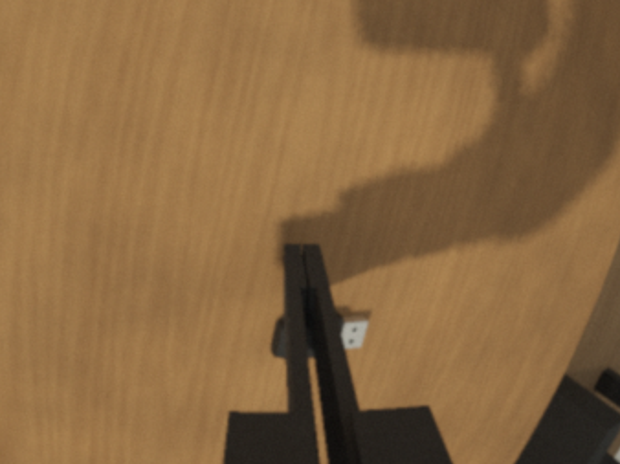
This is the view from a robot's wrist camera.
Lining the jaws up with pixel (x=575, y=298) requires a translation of 18cm right and 6cm down.
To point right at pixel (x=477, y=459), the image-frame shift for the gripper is down.
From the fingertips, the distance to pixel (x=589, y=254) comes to 20cm.
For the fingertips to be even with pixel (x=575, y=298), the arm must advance 8cm.
